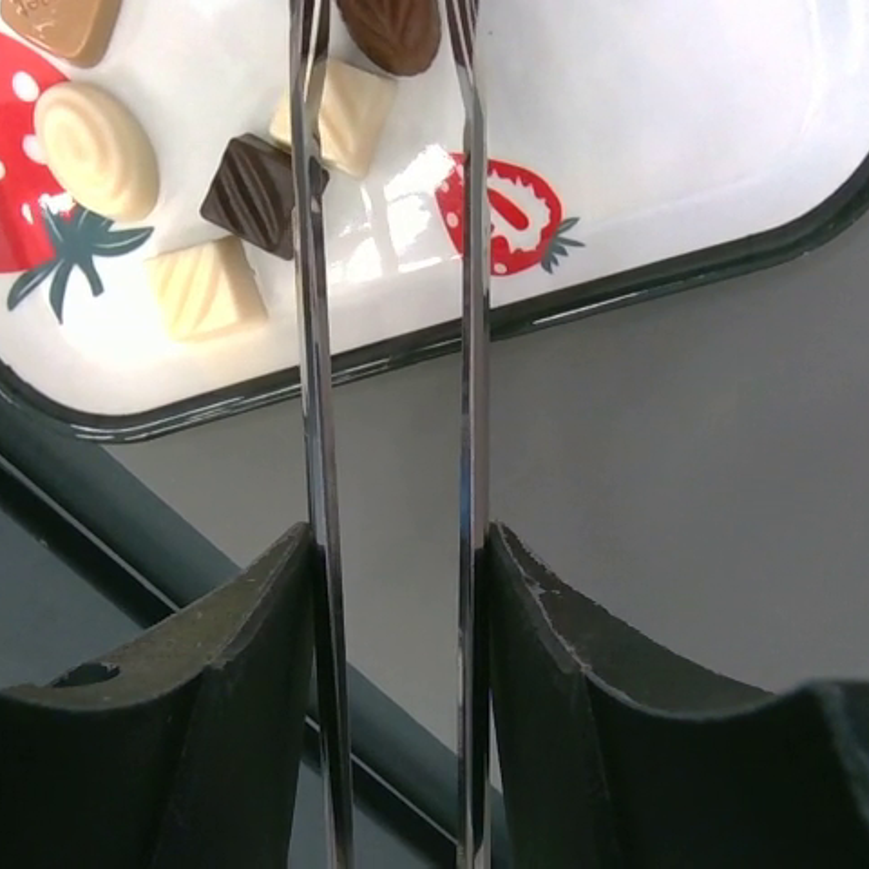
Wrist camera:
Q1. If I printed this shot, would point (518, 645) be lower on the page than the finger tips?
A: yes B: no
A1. A: yes

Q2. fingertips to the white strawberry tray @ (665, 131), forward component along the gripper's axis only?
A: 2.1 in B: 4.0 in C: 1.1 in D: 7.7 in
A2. B: 4.0 in

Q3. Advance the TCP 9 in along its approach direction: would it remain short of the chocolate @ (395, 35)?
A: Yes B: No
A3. B: No

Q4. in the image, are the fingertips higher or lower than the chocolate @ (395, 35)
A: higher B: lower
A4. B: lower

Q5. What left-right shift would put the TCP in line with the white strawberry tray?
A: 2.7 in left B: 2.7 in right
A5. B: 2.7 in right

